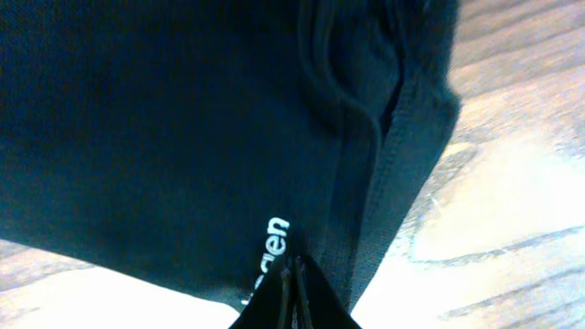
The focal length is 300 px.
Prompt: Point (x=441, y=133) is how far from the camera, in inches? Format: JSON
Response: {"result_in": 4.1}

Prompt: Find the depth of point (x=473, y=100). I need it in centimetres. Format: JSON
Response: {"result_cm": 11.3}

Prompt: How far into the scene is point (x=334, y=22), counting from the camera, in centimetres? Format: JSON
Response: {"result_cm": 9.4}

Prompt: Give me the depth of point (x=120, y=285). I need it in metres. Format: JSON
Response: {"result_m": 0.103}

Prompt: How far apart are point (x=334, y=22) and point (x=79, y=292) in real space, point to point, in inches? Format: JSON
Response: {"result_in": 5.0}

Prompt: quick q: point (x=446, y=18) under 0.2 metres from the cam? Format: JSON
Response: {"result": true}

